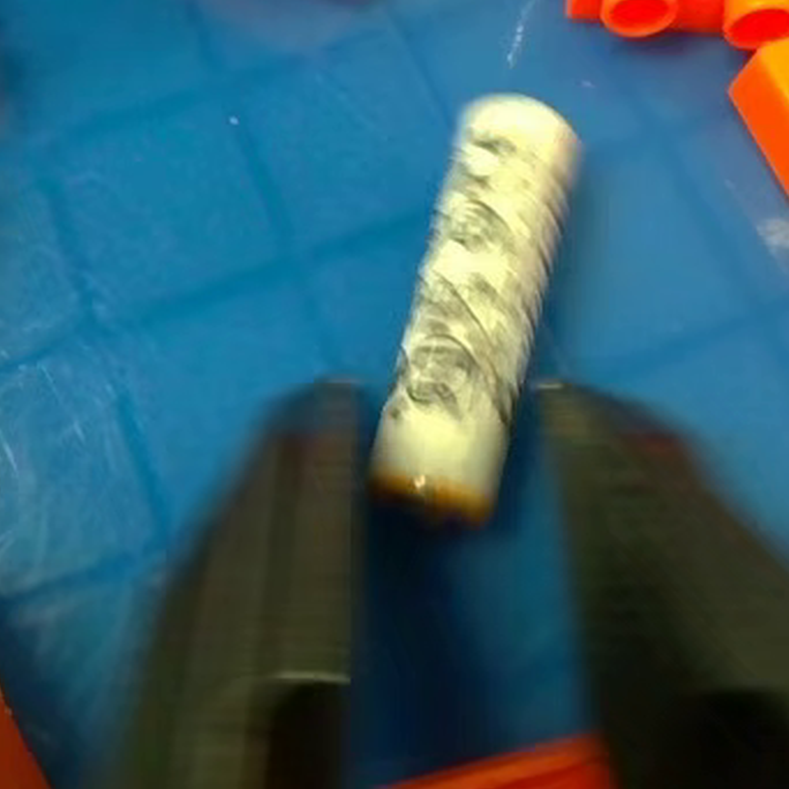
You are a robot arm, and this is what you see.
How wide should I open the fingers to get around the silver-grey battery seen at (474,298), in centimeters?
Approx. 1.4 centimeters
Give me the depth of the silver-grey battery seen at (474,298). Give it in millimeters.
Approx. 102 millimeters
